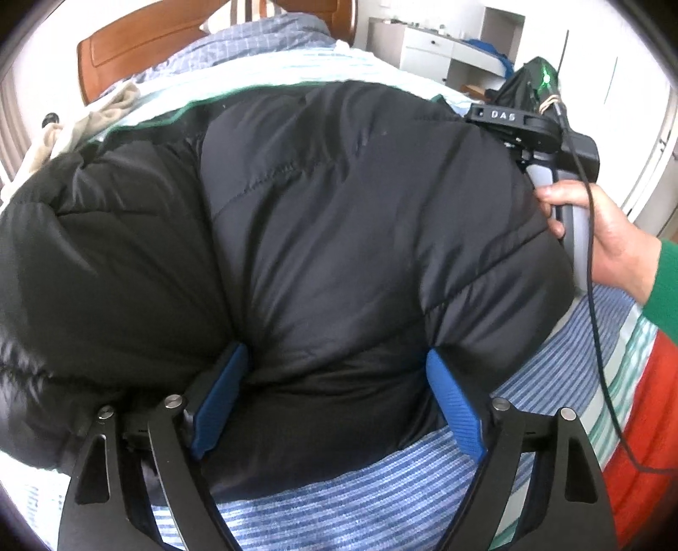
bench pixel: not in view
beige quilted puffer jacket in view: no
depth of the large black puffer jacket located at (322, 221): 10.8 cm
